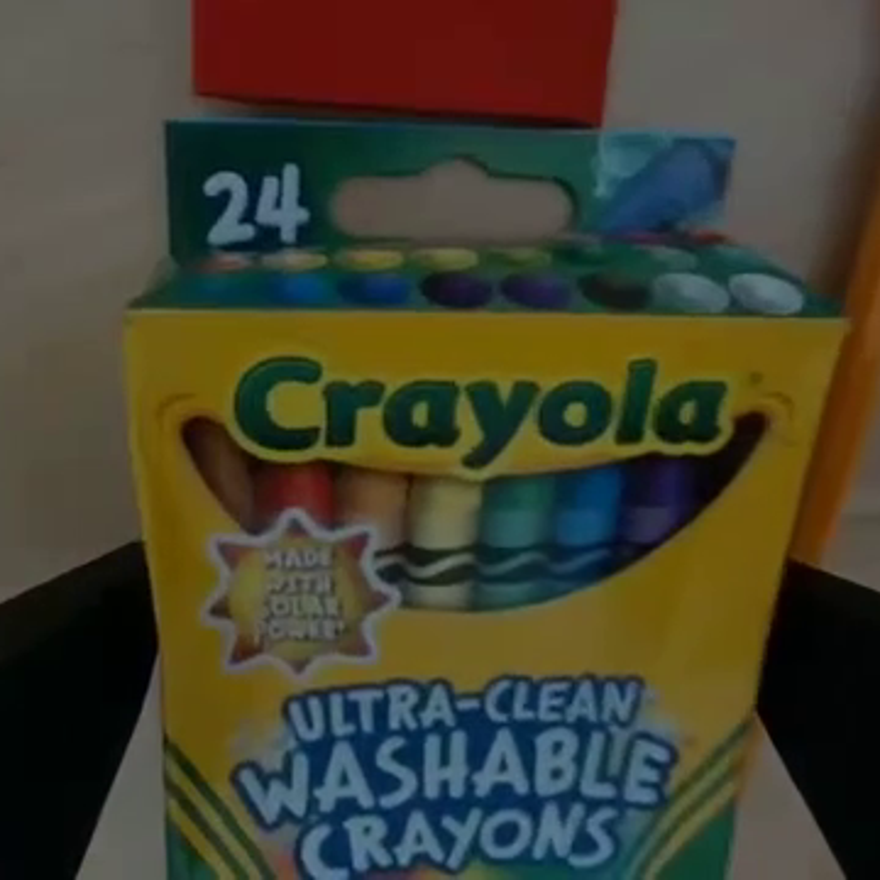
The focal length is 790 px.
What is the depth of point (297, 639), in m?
0.086
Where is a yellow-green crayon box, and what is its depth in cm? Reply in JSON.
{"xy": [470, 436], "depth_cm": 7.9}
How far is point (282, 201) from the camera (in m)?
0.096
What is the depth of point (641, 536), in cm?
8.4
